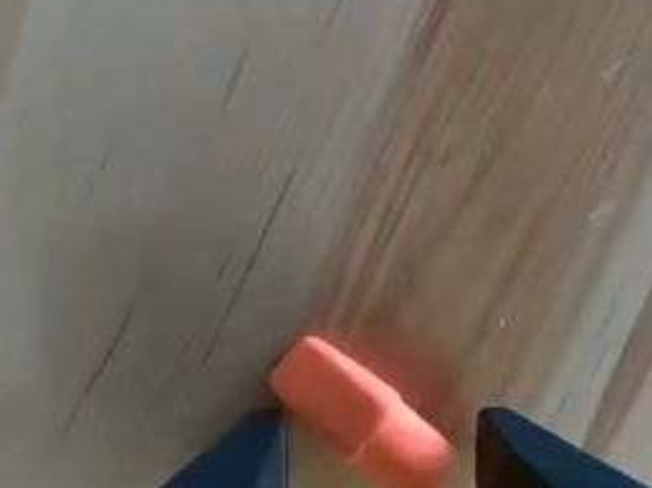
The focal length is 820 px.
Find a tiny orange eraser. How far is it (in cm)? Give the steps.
Pixel: (332, 390)
Opposite edges: (290, 353), (439, 486)
Size in the image = sqrt((439 - 290)**2 + (486 - 353)**2) = 200 px
True size ~ 2.5 cm
Distance from the camera = focal length * true size / size in the image = 820 * 2.5 / 200 = 10.2 cm
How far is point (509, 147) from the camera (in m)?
0.103
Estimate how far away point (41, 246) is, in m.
0.097
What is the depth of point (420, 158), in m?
0.101
